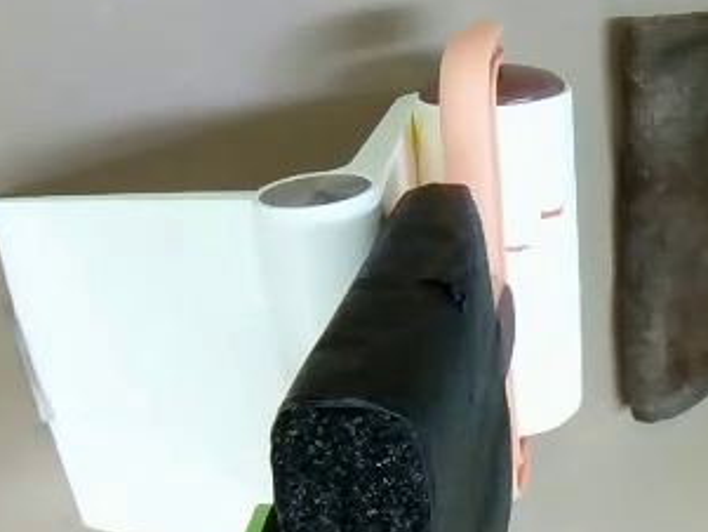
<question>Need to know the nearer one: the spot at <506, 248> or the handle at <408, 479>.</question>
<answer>The handle at <408, 479>.</answer>
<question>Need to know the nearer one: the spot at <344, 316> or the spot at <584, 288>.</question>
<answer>The spot at <344, 316>.</answer>
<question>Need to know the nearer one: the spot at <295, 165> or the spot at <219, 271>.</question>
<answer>The spot at <219, 271>.</answer>
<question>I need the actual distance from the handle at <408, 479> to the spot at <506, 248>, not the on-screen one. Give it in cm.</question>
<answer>12.0 centimeters.</answer>
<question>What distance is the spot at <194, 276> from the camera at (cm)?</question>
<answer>19.4 centimeters.</answer>
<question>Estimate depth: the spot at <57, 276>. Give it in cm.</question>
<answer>21.2 centimeters.</answer>
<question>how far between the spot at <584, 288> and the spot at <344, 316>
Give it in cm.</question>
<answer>21.3 centimeters.</answer>
